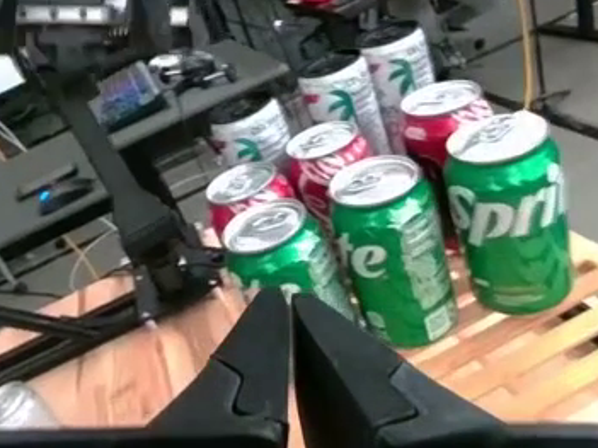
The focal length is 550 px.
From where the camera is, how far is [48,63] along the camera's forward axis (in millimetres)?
391

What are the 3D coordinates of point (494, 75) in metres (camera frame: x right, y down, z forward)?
(1.069, -0.817, 3.116)

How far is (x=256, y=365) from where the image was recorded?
72mm

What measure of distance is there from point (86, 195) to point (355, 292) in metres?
0.92

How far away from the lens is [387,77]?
459 millimetres

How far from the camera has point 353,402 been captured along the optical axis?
0.07 m

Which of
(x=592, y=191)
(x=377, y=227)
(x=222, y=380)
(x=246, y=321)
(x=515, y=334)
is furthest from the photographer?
(x=592, y=191)

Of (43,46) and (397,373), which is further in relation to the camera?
(43,46)

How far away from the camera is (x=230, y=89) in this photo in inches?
44.36

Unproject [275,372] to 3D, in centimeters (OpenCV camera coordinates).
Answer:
(-0.3, 1.9, 7.1)

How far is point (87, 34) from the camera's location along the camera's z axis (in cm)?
38.6

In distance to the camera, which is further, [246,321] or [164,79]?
[164,79]

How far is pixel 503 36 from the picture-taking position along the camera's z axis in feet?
11.27

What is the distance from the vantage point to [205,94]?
1141 millimetres

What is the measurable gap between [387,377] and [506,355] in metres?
0.32

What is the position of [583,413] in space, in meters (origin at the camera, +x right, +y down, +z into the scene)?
(0.154, 0.103, 0.315)

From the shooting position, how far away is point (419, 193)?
32.9 cm

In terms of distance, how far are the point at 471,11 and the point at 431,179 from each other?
323.2 centimetres

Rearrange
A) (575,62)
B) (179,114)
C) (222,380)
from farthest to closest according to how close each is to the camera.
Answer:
(575,62) > (179,114) > (222,380)

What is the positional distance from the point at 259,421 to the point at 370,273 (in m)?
0.29

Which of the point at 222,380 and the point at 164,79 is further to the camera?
the point at 164,79

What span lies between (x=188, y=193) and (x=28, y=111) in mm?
1116

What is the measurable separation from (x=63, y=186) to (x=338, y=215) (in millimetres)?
994
